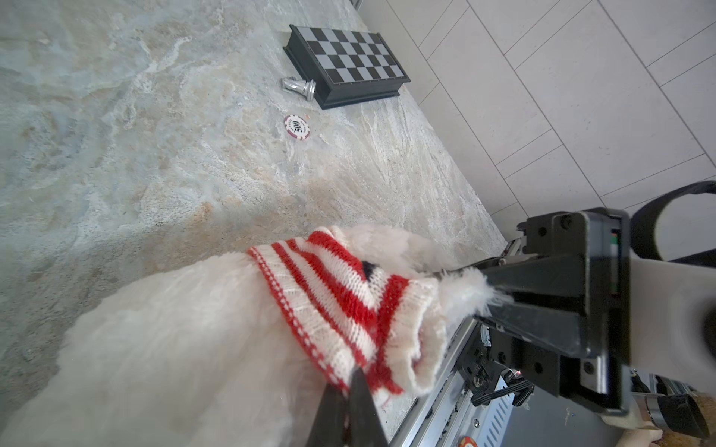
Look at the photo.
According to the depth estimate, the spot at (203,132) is 30.4cm from the camera.
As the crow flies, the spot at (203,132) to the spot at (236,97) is 7.9cm.
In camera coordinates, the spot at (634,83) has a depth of 42.6cm.
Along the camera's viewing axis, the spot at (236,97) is 34.8cm out.
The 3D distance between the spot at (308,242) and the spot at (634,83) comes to 63.8cm.
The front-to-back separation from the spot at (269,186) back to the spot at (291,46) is 10.4cm.
